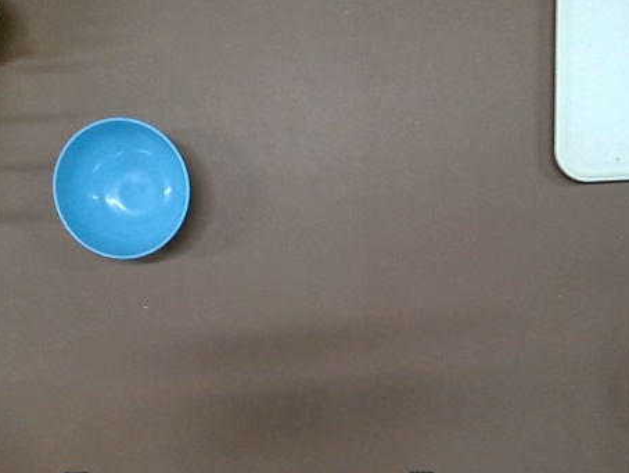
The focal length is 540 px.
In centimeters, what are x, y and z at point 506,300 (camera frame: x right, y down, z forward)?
(20.1, 6.8, 57.1)

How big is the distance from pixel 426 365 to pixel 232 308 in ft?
0.712

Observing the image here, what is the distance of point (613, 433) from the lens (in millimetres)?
577

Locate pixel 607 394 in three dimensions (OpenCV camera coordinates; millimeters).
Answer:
(313, 170, 576)

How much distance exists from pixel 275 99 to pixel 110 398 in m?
0.371

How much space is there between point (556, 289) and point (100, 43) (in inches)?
21.19

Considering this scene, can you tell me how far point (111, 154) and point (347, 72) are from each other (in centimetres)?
25.2

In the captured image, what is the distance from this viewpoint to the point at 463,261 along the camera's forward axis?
1.867ft

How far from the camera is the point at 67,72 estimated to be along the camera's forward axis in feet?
1.836

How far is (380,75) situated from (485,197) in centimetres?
16.5

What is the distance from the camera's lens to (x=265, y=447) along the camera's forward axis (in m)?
0.576

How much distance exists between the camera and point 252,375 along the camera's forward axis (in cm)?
57.3

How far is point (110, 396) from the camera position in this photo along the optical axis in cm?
57.4

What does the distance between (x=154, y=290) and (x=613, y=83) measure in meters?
0.514

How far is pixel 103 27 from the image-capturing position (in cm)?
55.8

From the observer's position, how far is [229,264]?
1.864 feet

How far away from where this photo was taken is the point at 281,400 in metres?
0.574

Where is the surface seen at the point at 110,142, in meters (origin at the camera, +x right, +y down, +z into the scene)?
(-0.202, -0.093, 0.528)
